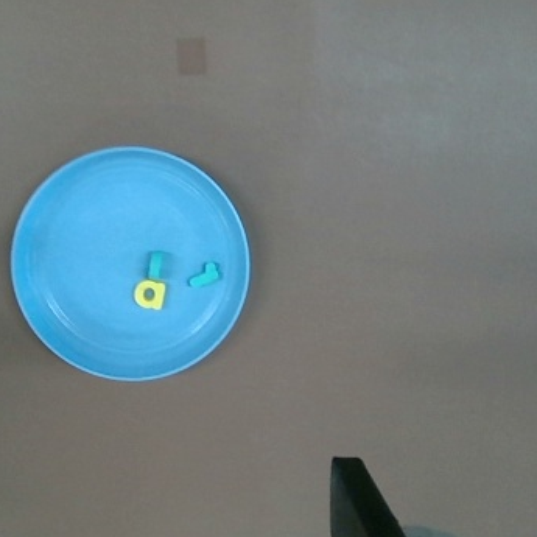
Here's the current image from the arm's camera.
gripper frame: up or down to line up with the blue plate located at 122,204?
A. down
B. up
B
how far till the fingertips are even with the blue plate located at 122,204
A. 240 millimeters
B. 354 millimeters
B
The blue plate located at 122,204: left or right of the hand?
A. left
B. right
A
